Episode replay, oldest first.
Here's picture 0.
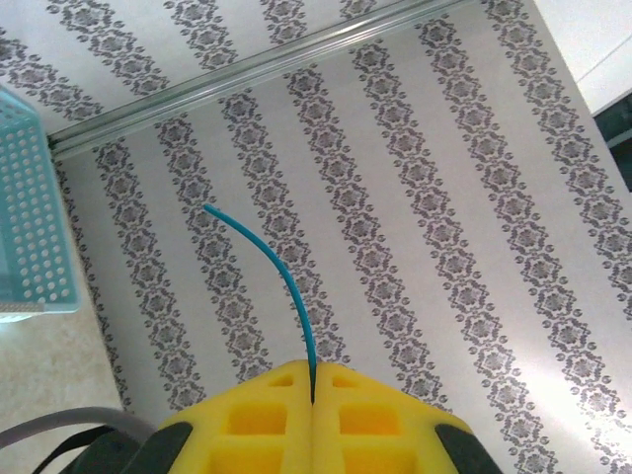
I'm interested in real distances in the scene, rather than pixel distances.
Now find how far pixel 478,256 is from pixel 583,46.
Roughly 181.7 cm.

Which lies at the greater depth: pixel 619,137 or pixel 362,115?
Pixel 619,137.

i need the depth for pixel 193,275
Roughly 72.4 cm.

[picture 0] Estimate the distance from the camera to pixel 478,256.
Roughly 68.8 cm.

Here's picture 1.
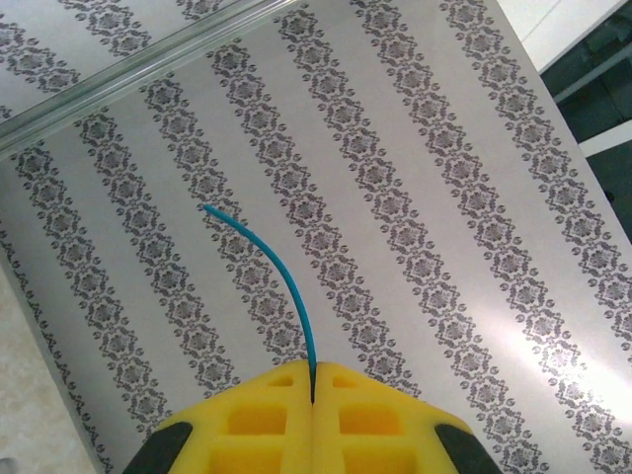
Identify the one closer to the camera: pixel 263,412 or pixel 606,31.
Pixel 263,412.

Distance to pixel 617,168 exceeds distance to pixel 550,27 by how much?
Roughly 102.1 cm.

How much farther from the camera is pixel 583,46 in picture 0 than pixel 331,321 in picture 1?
118.1 cm.

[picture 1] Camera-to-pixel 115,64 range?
Roughly 66.3 cm.

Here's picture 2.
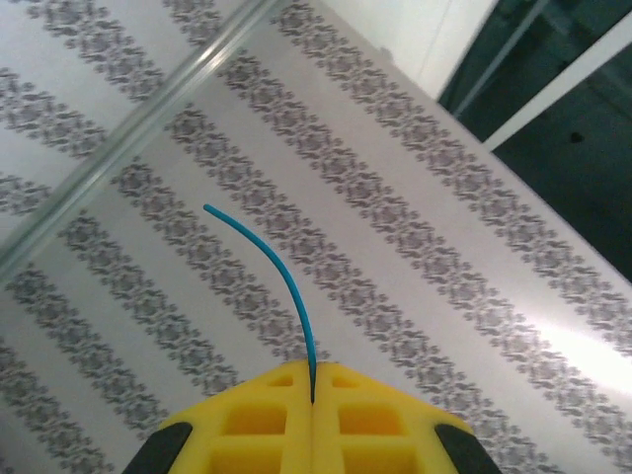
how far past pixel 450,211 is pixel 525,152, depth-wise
Roughly 243.3 cm.

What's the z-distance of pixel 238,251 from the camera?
Roughly 66.7 cm.

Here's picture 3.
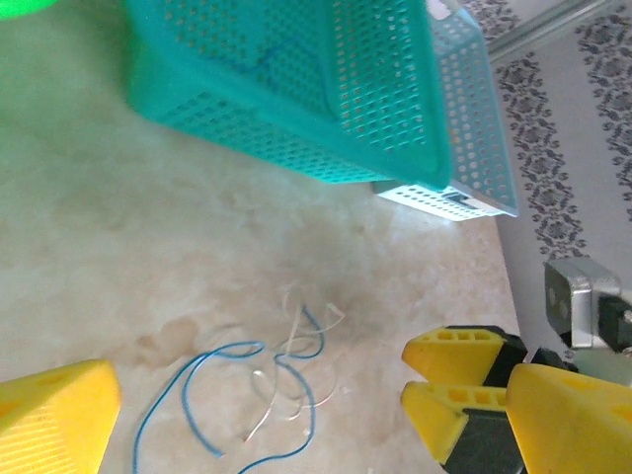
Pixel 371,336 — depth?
Roughly 36.8 cm.

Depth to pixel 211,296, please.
Roughly 26.2 cm.

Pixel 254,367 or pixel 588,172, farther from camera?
Pixel 588,172.

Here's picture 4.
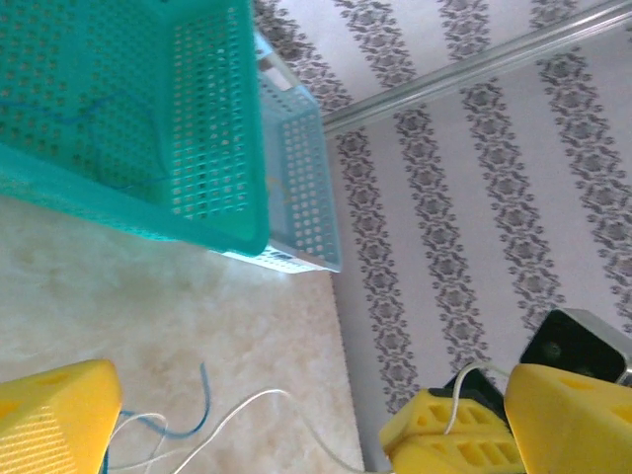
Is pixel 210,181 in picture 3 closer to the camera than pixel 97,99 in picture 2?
Yes.

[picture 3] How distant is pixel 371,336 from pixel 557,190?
Roughly 51.4 cm.

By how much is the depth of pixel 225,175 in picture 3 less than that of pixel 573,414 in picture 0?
36.1 cm.

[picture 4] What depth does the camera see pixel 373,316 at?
Roughly 77.6 cm.

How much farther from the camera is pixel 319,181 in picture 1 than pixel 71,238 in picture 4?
38.1 cm.

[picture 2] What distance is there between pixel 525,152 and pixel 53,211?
Roughly 330.8 cm.

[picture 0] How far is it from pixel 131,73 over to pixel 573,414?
Roughly 95.0 cm.

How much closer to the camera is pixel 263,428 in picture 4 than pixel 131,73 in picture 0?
21.0 cm.

